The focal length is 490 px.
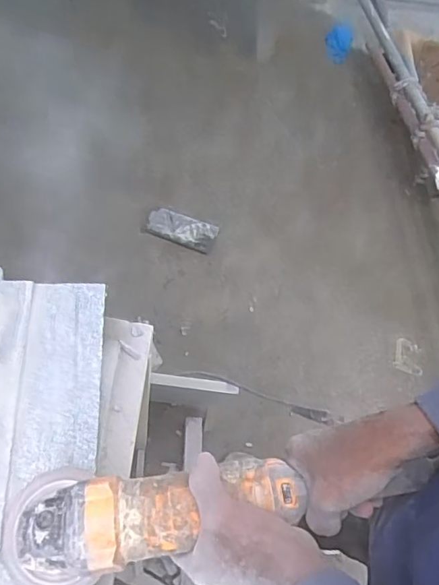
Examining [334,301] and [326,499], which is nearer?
[326,499]

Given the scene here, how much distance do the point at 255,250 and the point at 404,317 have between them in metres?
0.512

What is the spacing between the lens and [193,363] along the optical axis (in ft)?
4.554

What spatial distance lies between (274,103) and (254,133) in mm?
198

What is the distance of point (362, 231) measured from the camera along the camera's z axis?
1751 mm

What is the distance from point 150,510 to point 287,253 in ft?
4.222

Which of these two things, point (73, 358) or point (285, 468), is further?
point (73, 358)

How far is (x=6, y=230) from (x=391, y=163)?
136.0 centimetres

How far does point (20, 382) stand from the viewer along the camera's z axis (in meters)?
0.534

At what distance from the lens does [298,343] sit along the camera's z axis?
4.755 ft

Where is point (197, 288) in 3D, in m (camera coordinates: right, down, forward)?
(-0.068, -0.012, 1.484)

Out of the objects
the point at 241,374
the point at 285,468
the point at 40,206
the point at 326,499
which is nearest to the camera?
the point at 326,499

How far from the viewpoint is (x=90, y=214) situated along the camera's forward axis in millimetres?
1629

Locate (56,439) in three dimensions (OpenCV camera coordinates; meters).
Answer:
(-0.172, 0.155, 0.519)

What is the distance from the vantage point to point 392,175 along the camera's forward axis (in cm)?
172.1

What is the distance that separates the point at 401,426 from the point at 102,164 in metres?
1.485

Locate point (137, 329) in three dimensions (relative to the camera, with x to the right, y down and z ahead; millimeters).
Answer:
(-105, 47, 627)

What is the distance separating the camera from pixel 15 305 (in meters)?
0.570

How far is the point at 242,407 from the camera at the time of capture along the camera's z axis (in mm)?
1342

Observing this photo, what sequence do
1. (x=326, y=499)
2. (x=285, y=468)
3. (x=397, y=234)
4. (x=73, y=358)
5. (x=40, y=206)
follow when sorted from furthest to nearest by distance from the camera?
(x=397, y=234) → (x=40, y=206) → (x=73, y=358) → (x=285, y=468) → (x=326, y=499)

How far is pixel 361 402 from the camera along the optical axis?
140.3 cm

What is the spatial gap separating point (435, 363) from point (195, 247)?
80.5 cm

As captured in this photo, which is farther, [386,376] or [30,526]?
[386,376]
